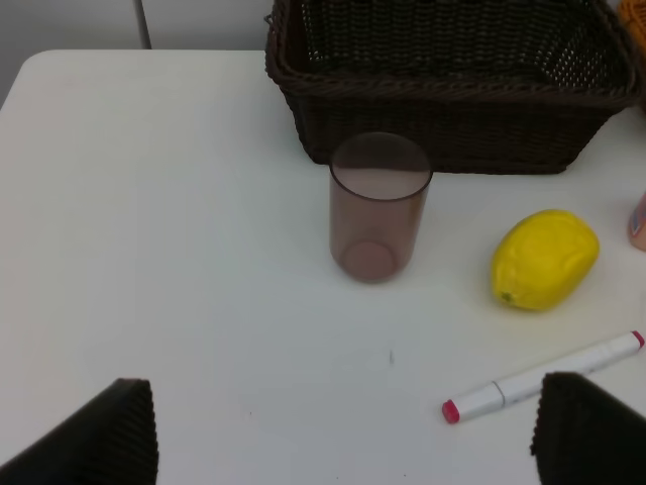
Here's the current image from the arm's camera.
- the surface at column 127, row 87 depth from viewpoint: 23.8 inches.
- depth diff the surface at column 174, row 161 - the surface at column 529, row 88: 3.6 inches.
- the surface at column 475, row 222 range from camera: 19.7 inches.
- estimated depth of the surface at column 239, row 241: 18.9 inches.
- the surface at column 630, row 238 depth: 19.3 inches.
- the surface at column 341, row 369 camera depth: 16.1 inches.
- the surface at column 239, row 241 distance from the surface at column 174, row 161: 4.5 inches.
